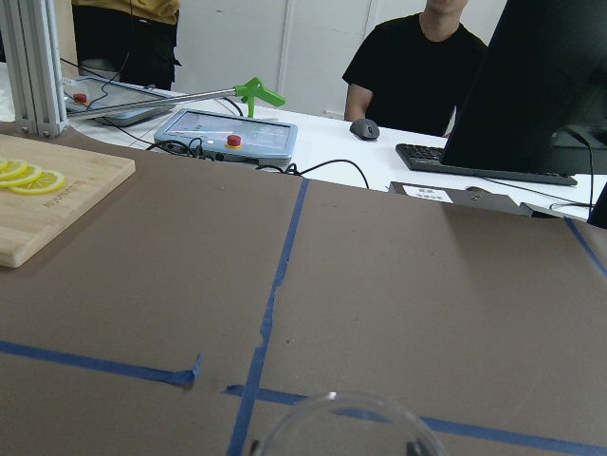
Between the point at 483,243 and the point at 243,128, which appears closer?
the point at 483,243

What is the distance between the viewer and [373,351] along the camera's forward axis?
382mm

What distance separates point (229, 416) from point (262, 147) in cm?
71.3

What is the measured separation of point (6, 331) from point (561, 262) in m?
0.608

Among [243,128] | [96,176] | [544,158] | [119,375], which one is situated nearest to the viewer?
[119,375]

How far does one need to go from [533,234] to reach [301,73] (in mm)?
2050

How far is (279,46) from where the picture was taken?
2.383 metres

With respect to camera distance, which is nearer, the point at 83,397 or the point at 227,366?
the point at 83,397

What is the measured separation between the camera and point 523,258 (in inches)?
22.00

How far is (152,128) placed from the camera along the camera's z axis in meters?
1.039

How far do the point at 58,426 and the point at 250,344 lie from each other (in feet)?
0.480

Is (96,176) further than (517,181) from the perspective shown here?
No

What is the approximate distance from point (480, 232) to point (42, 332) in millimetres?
523

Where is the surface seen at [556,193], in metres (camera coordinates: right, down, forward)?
(0.608, -0.080, 1.058)

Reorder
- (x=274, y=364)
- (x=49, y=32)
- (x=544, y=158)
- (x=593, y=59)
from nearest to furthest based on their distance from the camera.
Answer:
(x=274, y=364) → (x=49, y=32) → (x=593, y=59) → (x=544, y=158)

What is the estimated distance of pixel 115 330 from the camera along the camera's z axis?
361mm

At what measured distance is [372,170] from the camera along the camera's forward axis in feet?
3.314

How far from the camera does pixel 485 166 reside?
28.60 inches

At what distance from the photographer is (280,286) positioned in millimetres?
441

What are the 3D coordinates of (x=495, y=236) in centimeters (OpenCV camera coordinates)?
(26.1, 1.3, 60.1)

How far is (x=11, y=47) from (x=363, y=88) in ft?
3.924

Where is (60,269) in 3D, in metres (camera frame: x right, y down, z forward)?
(-0.231, 0.040, 0.414)

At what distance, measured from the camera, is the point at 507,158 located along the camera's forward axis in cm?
72.4
